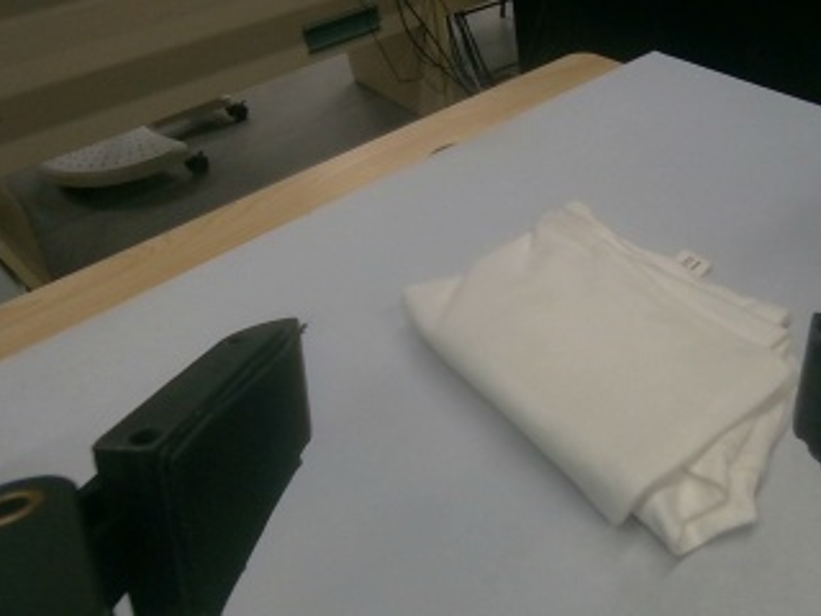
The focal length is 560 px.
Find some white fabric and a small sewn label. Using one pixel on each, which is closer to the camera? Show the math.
White fabric: pixel (627, 360), depth ≈ 27.0 cm
Small sewn label: pixel (696, 263), depth ≈ 34.7 cm
Depths: 27.0 < 34.7
Closer: white fabric
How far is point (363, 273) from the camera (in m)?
0.37
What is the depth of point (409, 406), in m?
0.29
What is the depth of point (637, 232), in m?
0.37
